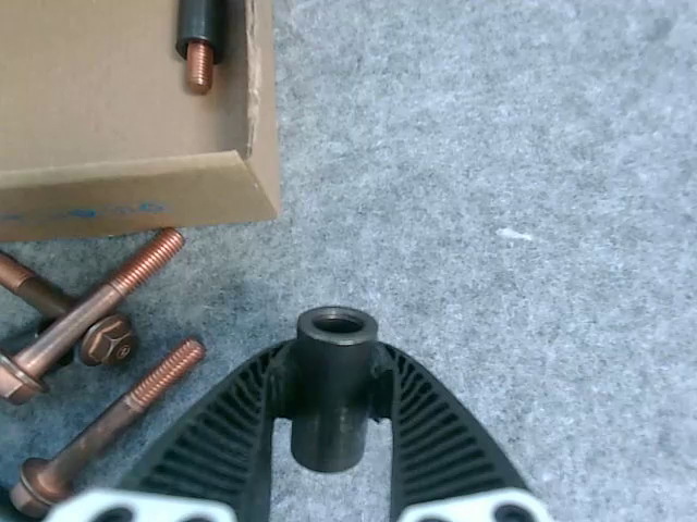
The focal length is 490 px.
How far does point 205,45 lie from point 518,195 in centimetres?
13.4

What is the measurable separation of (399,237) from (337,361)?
0.082 m

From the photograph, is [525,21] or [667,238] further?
[525,21]

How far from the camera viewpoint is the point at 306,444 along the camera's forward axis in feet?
0.392

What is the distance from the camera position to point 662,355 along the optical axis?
0.169m

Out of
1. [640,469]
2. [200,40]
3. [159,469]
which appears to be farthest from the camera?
[200,40]

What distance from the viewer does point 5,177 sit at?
0.459 ft

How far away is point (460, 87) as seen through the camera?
196mm

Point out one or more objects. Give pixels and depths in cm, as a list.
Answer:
- cardboard box (121,185): 14.4 cm
- black sleeve (332,381): 11.3 cm

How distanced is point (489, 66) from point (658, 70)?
65 mm

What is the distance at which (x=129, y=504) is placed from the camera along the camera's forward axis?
0.242 ft

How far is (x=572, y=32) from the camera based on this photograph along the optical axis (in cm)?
19.7

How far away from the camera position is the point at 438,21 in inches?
7.98

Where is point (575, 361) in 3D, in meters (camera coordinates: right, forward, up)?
(0.074, 0.171, -0.035)

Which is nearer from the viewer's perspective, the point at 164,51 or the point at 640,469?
the point at 640,469

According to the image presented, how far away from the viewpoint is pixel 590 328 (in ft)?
0.567

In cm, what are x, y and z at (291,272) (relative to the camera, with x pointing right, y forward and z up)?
(-2.6, 18.3, -0.4)

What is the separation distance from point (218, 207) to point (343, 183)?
0.161ft
